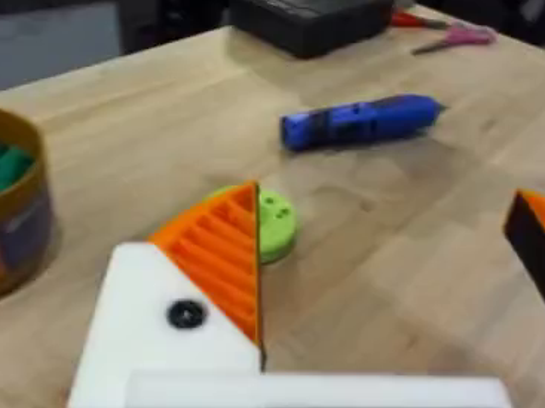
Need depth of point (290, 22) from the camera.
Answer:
771 millimetres
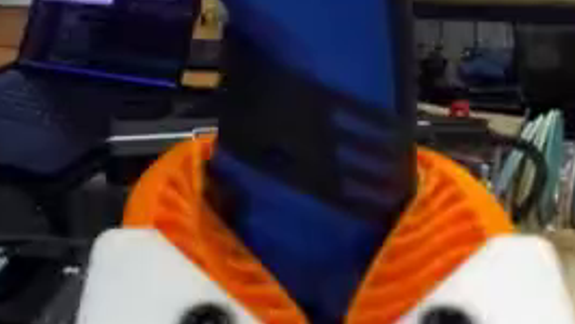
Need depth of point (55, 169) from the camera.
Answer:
866 millimetres
